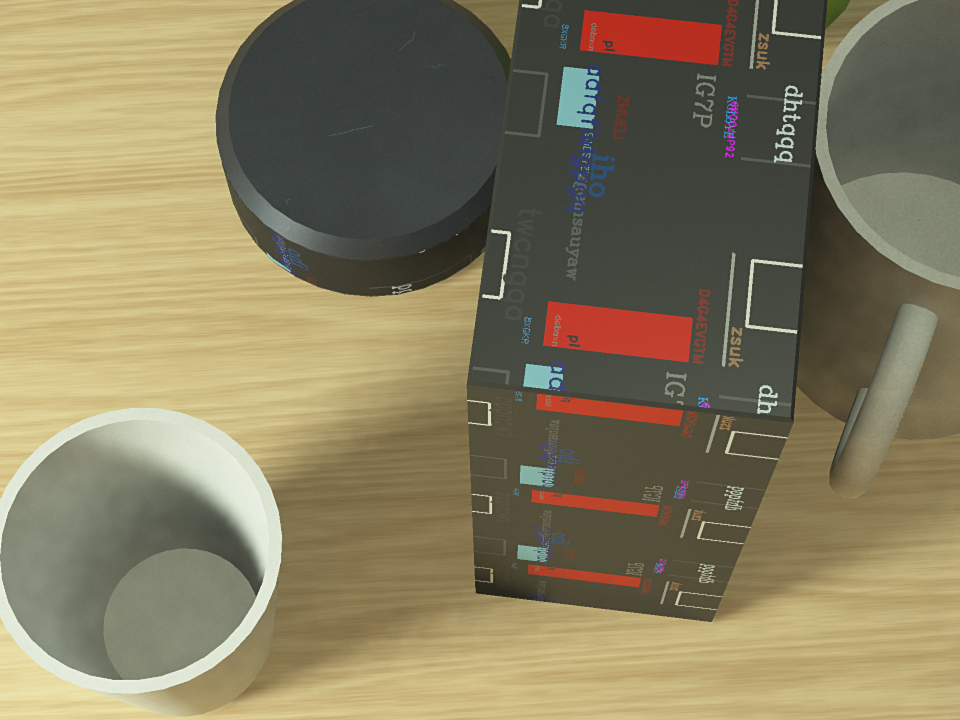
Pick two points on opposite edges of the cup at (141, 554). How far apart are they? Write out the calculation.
Actual size ≈ 7.1 cm
Edge pixels: (141, 408), (141, 707)
Size in pixels = 707 - 408 = 299 px
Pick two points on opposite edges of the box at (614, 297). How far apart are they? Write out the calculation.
Actual size ≈ 6.3 cm
Edge pixels: (480, 287), (801, 313)
Size in pixels = √((801 - 480)² + (313 - 287)²) = 322 px
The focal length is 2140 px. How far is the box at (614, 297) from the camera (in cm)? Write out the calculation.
Depth = focal length · actual size / size in pixels = 2140 · 6.3 / 322 = 41.9 cm
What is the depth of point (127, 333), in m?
0.598
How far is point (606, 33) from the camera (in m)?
0.438
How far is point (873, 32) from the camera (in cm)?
51.3
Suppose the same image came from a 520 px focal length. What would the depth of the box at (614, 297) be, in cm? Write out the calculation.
Depth = focal length · actual size / size in pixels = 520 · 6.3 / 322 = 10.2 cm
